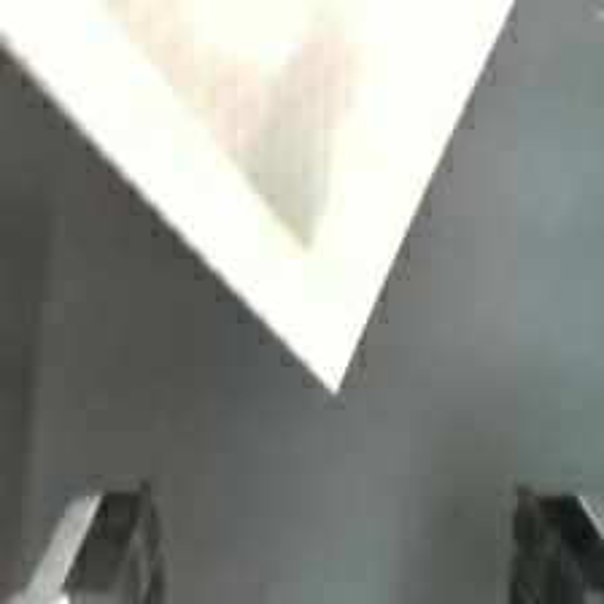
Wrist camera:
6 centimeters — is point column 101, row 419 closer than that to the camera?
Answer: No.
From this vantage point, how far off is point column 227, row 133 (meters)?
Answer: About 0.123 meters.
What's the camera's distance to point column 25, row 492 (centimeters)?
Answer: About 14.4 centimeters.
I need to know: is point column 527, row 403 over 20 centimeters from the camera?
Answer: No.
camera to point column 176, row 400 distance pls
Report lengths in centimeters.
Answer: About 14.5 centimeters.
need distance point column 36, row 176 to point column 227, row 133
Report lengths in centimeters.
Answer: About 5.6 centimeters.
